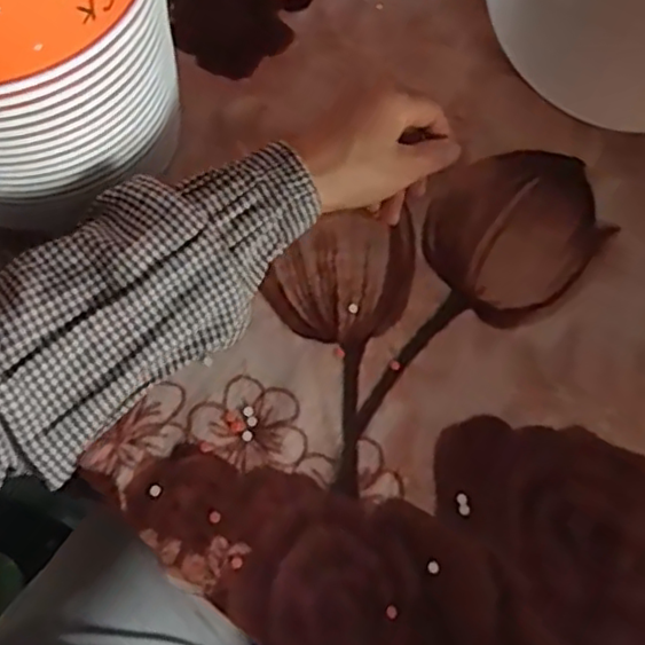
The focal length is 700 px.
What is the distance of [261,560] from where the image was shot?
0.375m

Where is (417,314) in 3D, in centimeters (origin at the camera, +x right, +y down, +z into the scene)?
(5.5, -0.7, 42.1)

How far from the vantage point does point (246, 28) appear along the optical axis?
47.5cm

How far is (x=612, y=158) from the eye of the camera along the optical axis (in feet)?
1.531

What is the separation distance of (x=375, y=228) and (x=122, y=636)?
0.334m

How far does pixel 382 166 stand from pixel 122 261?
15.9cm

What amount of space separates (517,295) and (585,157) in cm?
11.3

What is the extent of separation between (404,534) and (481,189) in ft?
0.697

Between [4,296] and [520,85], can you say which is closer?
[4,296]

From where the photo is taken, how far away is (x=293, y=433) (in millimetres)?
393

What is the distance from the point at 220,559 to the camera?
0.372m

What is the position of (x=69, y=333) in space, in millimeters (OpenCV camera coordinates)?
(-122, 4, 332)

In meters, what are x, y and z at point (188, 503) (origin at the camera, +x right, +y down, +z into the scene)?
(-0.070, 0.090, 0.377)

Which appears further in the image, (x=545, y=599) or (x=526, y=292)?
(x=526, y=292)

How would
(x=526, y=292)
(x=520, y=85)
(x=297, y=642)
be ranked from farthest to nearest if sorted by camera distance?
1. (x=520, y=85)
2. (x=526, y=292)
3. (x=297, y=642)

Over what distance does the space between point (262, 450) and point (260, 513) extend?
1.21 inches

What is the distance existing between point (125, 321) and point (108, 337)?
0.036 feet

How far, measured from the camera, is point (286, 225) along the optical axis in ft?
1.229

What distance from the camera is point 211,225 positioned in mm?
354

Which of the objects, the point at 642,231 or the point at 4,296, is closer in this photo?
the point at 4,296

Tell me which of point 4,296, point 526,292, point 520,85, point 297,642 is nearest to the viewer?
point 4,296

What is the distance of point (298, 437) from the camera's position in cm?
39.3

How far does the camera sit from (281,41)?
18.74 inches
